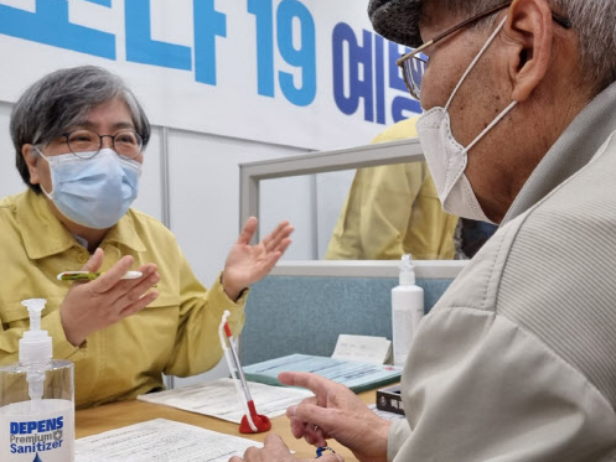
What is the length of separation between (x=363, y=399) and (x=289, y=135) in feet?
7.58

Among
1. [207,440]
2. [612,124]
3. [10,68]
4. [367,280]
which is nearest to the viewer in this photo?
[612,124]

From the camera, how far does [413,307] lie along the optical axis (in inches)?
52.0

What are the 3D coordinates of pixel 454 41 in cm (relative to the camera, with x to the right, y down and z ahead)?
(15, -20, 63)

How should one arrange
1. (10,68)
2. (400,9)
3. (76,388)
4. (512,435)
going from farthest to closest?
(10,68), (76,388), (400,9), (512,435)

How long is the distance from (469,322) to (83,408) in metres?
0.99

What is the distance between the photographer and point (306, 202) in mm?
3507

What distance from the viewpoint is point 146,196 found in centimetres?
261

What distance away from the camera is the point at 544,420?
1.12 feet

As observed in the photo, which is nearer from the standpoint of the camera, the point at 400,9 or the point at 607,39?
the point at 607,39

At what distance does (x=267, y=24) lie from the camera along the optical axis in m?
3.12

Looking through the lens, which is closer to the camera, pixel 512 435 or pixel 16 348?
pixel 512 435

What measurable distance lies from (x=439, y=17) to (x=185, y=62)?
88.5 inches

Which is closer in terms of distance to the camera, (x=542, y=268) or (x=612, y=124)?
(x=542, y=268)

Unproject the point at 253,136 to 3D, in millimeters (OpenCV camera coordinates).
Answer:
(-277, -476, 3050)

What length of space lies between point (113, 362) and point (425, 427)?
3.10 feet

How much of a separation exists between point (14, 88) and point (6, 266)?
1231 millimetres

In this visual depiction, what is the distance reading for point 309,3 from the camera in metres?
3.39

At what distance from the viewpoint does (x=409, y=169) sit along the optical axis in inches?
80.9

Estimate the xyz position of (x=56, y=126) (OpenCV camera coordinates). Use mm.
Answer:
(-533, -220, 1259)

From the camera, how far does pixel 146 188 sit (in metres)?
2.60

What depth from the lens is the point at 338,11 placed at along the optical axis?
359 cm

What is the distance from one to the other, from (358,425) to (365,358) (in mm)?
619
